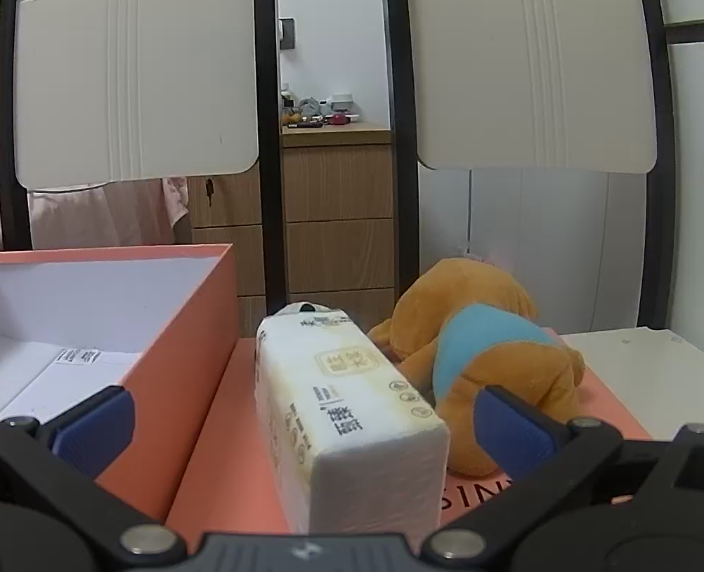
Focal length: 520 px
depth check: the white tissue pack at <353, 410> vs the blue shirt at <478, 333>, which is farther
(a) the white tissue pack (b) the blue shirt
b
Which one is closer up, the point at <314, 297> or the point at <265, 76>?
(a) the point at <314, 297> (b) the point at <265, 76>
b
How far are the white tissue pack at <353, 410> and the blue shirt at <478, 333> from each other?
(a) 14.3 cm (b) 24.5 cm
a
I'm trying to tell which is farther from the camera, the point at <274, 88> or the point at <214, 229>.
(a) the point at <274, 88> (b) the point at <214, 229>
b
